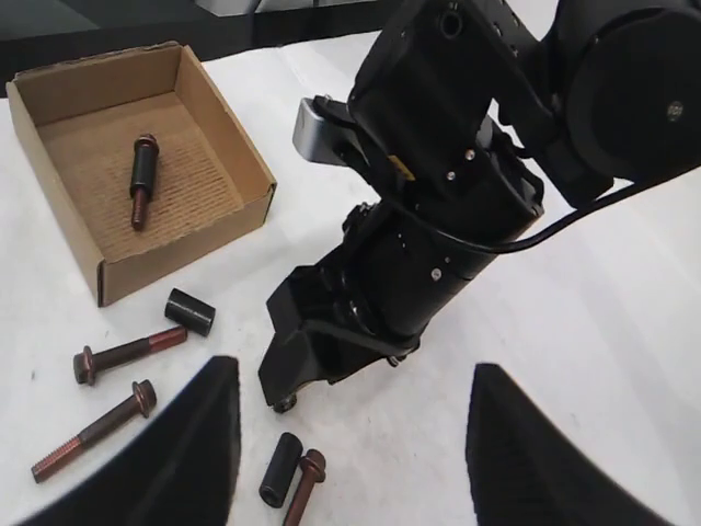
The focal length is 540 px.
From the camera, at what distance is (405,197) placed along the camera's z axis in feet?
0.867

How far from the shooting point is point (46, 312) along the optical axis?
1.074 ft

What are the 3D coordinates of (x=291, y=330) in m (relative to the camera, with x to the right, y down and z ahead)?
(-0.029, 0.045, 0.268)

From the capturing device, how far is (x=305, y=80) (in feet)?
1.807

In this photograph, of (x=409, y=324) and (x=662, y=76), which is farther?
(x=409, y=324)

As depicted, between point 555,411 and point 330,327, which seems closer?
point 555,411

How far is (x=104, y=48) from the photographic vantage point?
1.572 ft

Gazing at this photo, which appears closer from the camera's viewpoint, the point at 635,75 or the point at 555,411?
the point at 555,411

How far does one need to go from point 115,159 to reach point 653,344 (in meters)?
0.479

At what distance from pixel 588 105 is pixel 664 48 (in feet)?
0.103

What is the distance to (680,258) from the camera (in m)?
0.571

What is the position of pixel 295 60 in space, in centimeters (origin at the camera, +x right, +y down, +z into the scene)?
(-5.8, -18.7, 56.7)

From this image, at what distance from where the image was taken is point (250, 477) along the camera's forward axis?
0.308 meters

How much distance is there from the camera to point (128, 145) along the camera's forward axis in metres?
0.422

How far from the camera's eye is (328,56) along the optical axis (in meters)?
0.592

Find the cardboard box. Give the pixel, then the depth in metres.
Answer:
[187,244], 0.357 metres

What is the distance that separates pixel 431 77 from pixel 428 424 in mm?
236

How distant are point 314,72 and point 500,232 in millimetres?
372
